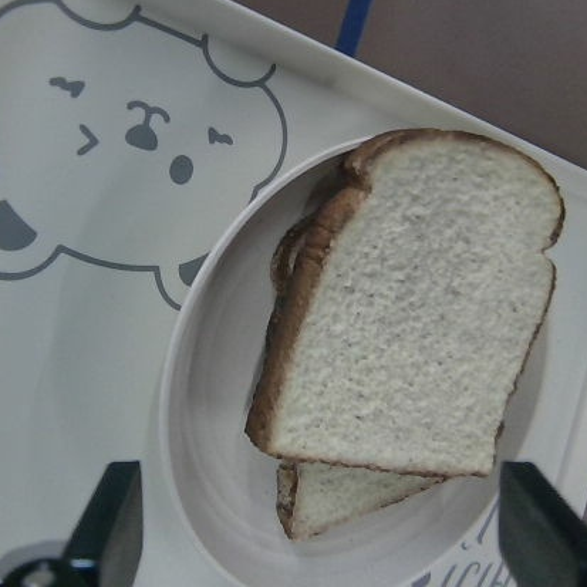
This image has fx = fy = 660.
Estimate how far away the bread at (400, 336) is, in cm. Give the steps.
Physical size ≈ 13.4 cm
Edges: (357, 465), (469, 133)
Apparent size = √((469 − 357)² + (465 − 133)²) = 350 px
Depth = focal length × physical size ÷ apparent size = 660 × 13.4 ÷ 350 = 25.3 cm
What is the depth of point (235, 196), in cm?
25.2
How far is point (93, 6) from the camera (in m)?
0.217
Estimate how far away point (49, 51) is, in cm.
21.3
